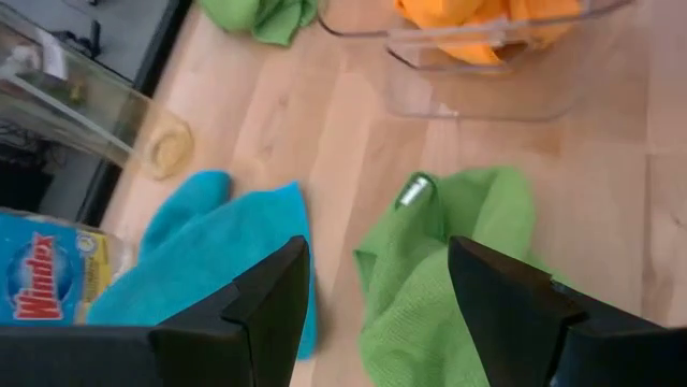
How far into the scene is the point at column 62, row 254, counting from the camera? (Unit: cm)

Roughly 28.8 centimetres.

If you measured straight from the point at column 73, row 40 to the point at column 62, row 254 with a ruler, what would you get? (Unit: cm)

Roughly 304.9 centimetres.

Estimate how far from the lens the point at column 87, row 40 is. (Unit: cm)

242.5 centimetres or so.

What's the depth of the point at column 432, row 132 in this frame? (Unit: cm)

It's about 27.6 centimetres away.

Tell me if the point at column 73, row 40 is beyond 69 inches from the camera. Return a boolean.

true

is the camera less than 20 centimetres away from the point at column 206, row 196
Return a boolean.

false

